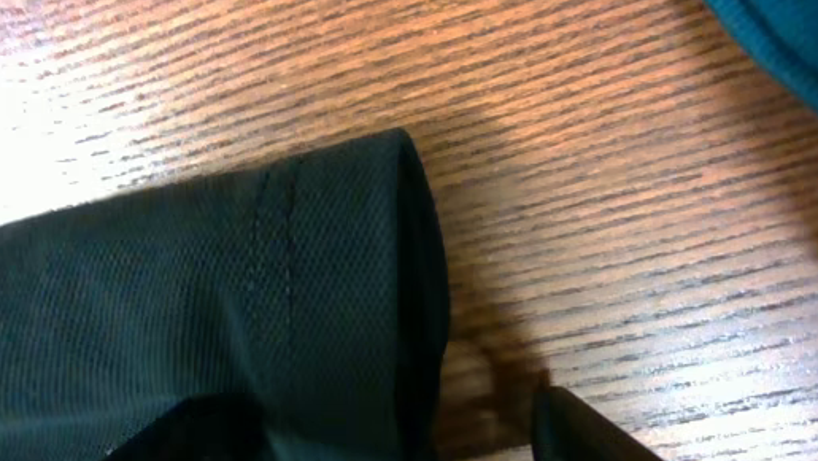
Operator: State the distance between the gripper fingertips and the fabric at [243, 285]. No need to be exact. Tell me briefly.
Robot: Straight-line range from the fingertips to the fabric at [243, 285]: 4 centimeters.
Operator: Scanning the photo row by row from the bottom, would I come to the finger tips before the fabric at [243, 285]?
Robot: Yes.
